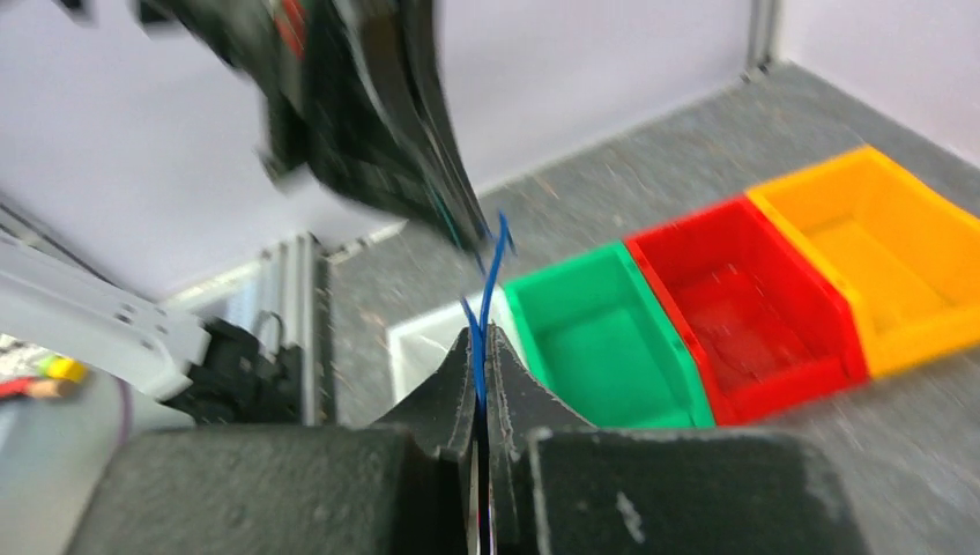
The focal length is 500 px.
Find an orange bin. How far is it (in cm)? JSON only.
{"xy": [886, 237], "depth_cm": 46.1}
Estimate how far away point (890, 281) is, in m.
0.448
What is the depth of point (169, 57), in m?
0.560
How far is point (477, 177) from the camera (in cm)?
73.5
